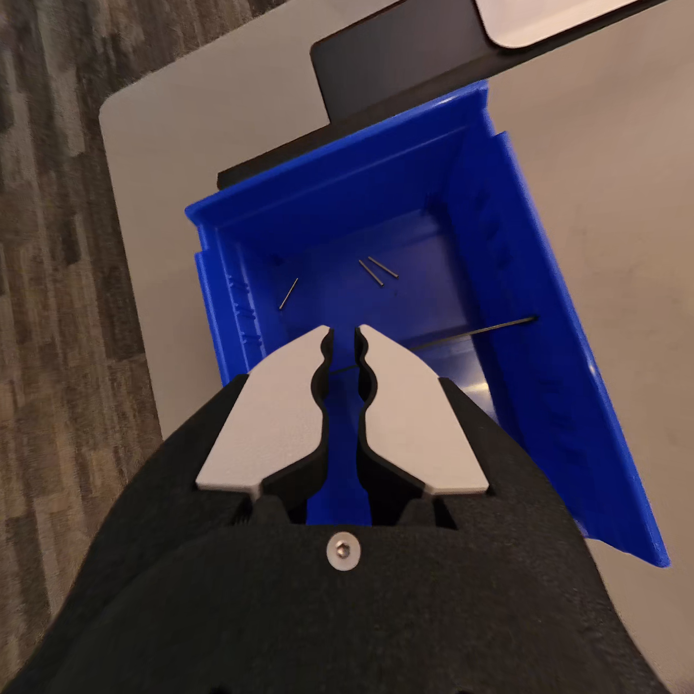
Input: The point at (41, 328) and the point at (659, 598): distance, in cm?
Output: 197.1 centimetres.
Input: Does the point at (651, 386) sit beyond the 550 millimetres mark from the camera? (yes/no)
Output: No.
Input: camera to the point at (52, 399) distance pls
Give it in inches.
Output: 50.1 inches.
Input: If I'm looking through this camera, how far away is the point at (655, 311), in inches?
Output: 9.3 inches.
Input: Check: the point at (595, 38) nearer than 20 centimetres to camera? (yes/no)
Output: No.
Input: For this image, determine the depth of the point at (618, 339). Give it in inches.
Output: 9.4 inches.
